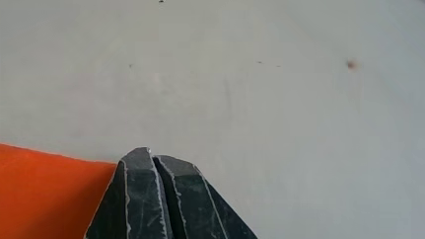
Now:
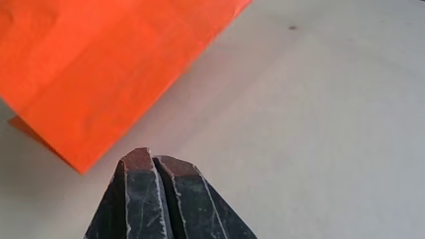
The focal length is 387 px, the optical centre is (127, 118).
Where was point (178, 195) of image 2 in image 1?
on the gripper
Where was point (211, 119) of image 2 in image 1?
hidden
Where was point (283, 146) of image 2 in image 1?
out of view
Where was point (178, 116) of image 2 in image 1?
hidden
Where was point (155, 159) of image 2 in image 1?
on the gripper
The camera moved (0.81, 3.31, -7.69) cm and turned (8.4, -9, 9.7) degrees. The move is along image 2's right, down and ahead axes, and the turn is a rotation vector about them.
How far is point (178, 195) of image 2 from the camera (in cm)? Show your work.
Same point in image 1: it moves with the camera, so can't triangulate
Depth ≈ 7.3 cm
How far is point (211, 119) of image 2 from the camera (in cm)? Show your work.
Same point in image 1: hidden, so can't triangulate
Depth ≈ 16.5 cm
